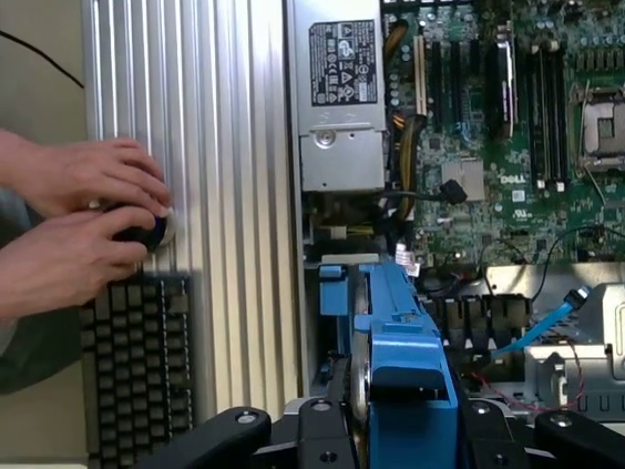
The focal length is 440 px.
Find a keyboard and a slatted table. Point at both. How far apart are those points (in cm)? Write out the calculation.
Keyboard: at (137, 358), depth ≈ 48.5 cm
Slatted table: at (222, 104), depth ≈ 51.3 cm
Gap in the image plane ≈ 30.3 cm
Depth gap = 51.3 − 48.5 = 2.8 cm
Total distance = √(gap in the image plane² + depth gap²) = √(30.3² + 2.8²) = 30.4 cm
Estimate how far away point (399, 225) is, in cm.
41.4
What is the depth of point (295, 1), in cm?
33.3
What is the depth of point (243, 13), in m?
0.510
